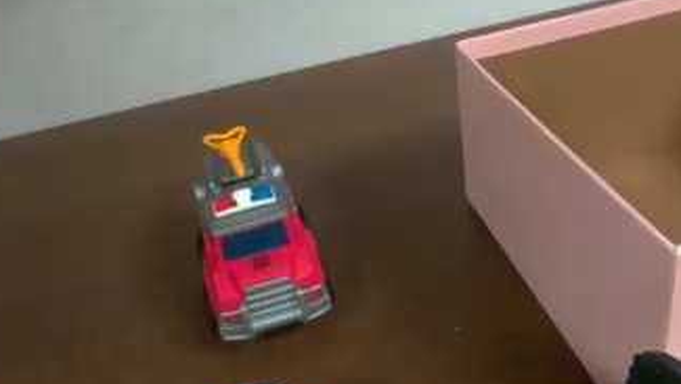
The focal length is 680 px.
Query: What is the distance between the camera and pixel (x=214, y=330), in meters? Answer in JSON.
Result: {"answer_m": 0.356}
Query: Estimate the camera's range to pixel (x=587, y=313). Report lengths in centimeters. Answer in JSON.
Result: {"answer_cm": 28.7}
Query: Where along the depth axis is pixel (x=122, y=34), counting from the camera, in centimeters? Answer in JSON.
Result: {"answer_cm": 58.5}
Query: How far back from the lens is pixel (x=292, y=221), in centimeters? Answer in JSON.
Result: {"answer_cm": 35.0}
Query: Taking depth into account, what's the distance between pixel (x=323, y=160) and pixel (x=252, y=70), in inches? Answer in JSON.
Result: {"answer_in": 6.9}
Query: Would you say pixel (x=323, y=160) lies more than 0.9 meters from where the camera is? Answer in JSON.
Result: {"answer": false}
